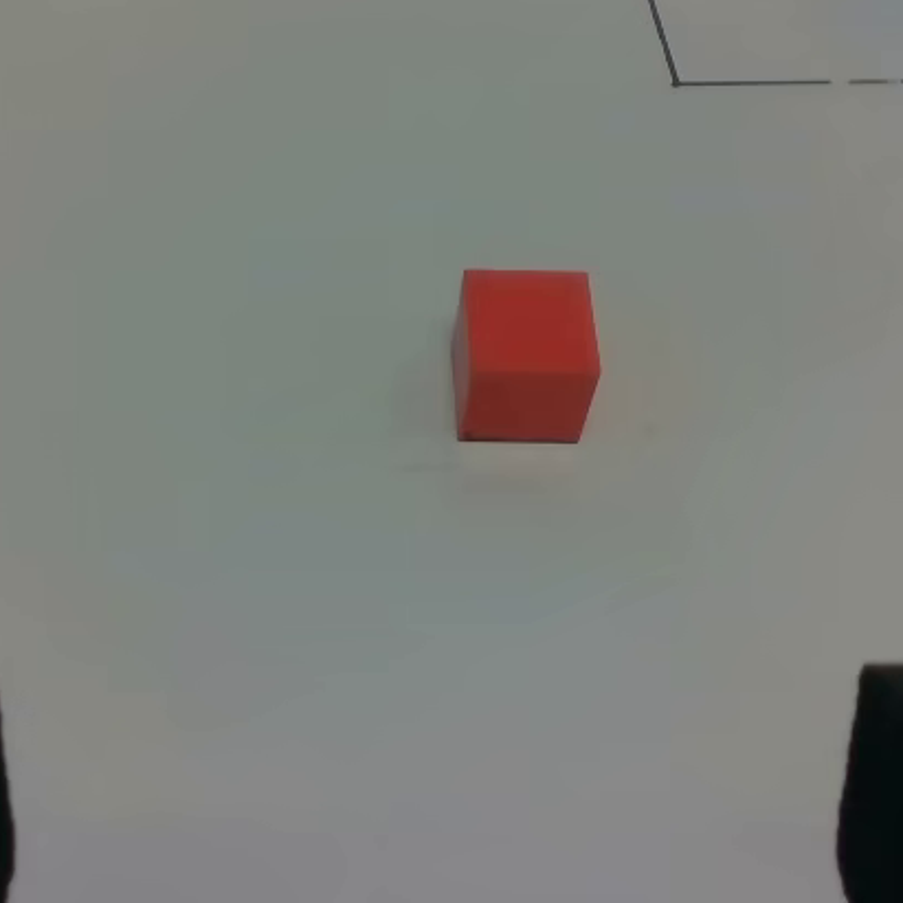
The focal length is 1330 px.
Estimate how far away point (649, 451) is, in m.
0.408
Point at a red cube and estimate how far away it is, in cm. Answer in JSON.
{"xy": [526, 354], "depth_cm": 37.3}
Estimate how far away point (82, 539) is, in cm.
37.3
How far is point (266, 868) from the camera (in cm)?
31.9
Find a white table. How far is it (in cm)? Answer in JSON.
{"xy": [80, 286], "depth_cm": 43.3}
